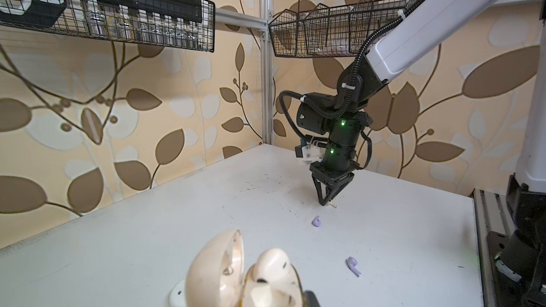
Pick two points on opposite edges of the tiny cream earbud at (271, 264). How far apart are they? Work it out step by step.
True size ≈ 1.7 cm
Endpoints: (252, 274), (288, 256)
Size in pixels = √((288 - 252)² + (274 - 256)²) = 40 px
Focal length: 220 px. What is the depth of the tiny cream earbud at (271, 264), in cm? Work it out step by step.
Depth = focal length · true size / size in pixels = 220 · 1.7 / 40 = 9.3 cm
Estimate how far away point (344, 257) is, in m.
0.379
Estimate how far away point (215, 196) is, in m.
0.558
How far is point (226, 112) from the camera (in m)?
0.772
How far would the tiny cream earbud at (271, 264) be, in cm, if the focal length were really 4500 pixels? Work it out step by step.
Depth = focal length · true size / size in pixels = 4500 · 1.7 / 40 = 191.2 cm
